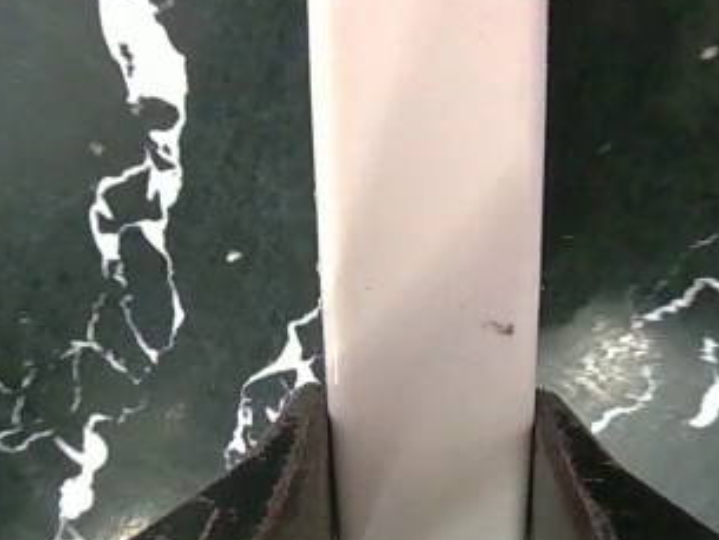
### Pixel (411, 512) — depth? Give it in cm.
13.2cm

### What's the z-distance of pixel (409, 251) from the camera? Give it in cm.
12.3cm

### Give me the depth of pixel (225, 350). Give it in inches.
8.0in

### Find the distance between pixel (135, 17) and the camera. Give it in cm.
18.2cm

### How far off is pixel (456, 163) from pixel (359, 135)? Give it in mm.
13mm

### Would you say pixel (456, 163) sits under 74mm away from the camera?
nope

